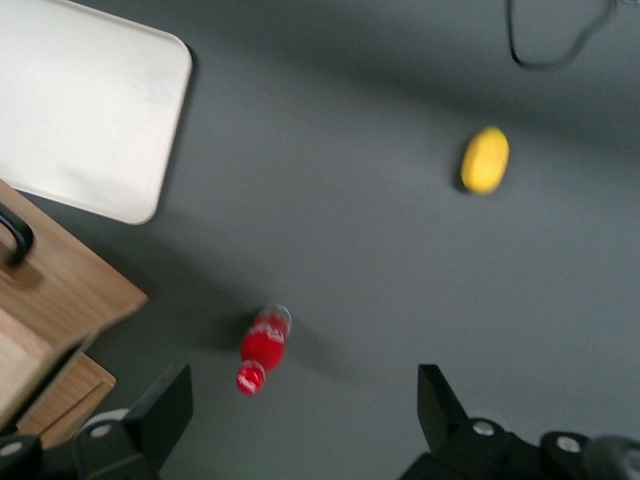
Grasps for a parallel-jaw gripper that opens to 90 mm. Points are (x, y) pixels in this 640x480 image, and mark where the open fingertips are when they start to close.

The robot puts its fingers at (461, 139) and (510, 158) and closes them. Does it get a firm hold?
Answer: Yes

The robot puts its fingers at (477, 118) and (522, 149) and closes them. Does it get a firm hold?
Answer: No

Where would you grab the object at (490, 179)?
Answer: [[453, 156], [508, 168]]

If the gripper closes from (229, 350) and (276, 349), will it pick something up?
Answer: No

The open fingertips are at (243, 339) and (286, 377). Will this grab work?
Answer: No

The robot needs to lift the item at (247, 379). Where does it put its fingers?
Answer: [[235, 346], [277, 385]]

